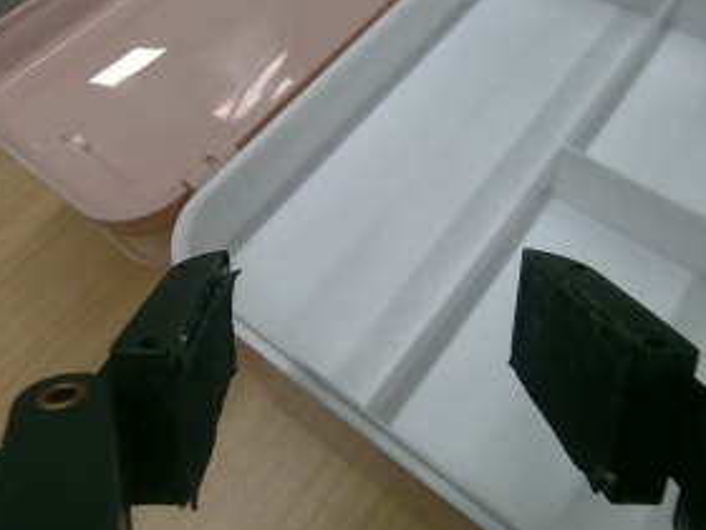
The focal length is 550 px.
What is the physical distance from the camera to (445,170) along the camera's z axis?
199mm

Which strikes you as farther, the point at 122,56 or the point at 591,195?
the point at 122,56

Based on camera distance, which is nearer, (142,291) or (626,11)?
(626,11)

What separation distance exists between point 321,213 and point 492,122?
0.245ft

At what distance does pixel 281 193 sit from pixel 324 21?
11.4 centimetres

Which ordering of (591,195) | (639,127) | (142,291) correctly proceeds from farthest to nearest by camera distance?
(142,291) > (639,127) > (591,195)

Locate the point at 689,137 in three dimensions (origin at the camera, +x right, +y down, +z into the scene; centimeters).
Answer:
(12.2, -4.6, 20.5)

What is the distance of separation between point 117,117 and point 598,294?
21.9cm

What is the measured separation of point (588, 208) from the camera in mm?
186

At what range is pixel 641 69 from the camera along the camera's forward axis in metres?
0.22

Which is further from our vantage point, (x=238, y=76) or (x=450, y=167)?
(x=238, y=76)

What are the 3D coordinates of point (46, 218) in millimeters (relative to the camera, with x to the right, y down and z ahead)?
(-183, -28, 314)

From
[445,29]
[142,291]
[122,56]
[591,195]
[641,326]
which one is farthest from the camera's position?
[142,291]

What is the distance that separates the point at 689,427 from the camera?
0.234 ft

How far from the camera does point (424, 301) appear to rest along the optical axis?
0.18 m

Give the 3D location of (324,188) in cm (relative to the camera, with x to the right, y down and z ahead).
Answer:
(-1.1, -2.8, 19.6)

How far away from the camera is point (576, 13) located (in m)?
0.24

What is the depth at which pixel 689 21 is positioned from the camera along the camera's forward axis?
0.740 ft

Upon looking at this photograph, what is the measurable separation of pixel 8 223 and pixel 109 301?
0.289ft

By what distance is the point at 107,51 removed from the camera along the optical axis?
0.851ft

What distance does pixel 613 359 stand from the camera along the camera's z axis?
7.5 cm

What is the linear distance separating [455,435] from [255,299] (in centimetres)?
7.4

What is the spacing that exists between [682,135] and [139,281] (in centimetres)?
26.0
